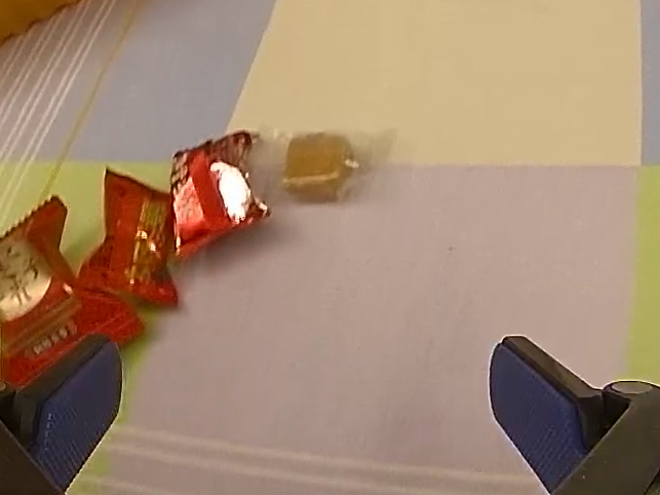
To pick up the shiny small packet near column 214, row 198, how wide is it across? 2.8 centimetres
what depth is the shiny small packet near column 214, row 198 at 25.1 centimetres
